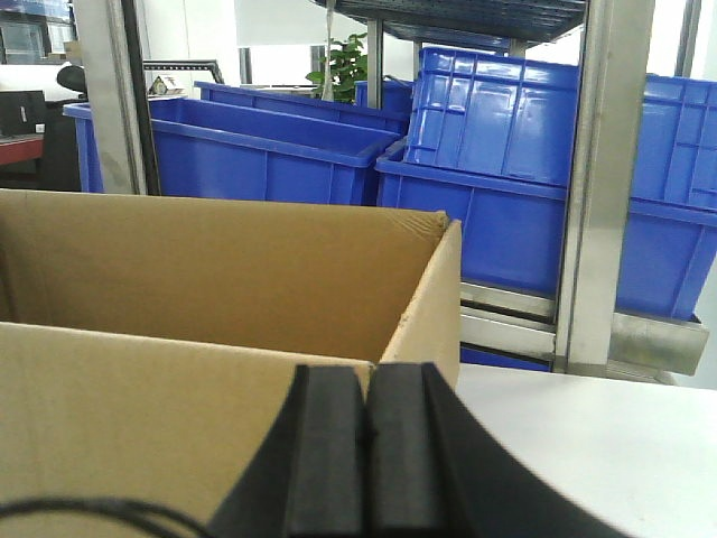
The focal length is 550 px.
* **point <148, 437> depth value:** 26 centimeters
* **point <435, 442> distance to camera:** 8 centimeters
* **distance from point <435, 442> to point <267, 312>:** 46 centimeters
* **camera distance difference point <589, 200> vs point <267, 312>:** 13 centimeters
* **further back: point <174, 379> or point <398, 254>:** point <398, 254>
